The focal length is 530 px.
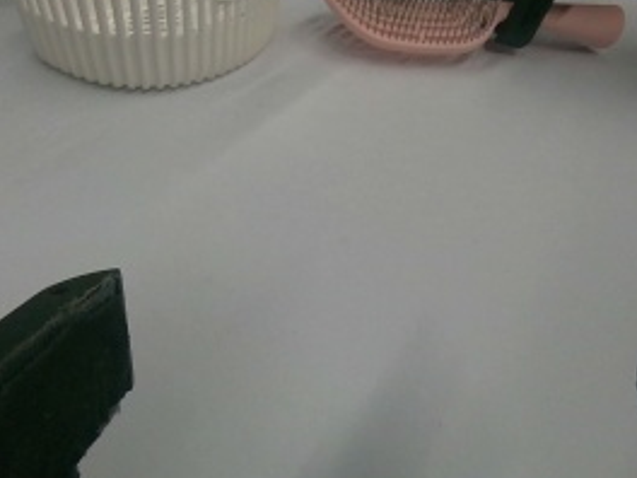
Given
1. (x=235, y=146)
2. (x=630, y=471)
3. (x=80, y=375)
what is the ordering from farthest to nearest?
(x=235, y=146), (x=630, y=471), (x=80, y=375)

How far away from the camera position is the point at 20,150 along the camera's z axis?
9.73 inches

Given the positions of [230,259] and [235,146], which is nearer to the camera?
[230,259]

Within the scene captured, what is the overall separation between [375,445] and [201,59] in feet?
0.713

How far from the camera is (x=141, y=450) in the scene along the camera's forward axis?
0.159 m

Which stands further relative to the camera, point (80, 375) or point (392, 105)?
point (392, 105)

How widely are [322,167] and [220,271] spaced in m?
0.082

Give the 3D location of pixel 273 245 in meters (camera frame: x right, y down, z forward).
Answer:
(-0.019, 0.003, 0.223)

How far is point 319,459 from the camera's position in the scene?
16.2 cm

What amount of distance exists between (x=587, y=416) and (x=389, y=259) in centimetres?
9.6

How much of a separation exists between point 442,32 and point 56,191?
0.258 m

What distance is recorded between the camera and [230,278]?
0.684ft

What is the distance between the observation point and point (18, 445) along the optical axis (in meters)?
0.062

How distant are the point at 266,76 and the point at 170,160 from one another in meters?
0.096

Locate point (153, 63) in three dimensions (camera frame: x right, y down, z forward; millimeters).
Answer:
(-86, -92, 280)

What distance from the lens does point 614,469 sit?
16.9cm

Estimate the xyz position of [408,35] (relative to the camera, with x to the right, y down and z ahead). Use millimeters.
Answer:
(60, -134, 345)

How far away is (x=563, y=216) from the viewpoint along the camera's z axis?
25.8 centimetres

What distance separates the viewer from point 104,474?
15.3 centimetres

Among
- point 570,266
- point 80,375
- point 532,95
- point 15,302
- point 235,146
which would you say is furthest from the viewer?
point 532,95

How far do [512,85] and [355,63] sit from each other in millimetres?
105

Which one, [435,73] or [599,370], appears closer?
[599,370]

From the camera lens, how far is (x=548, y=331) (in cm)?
20.7
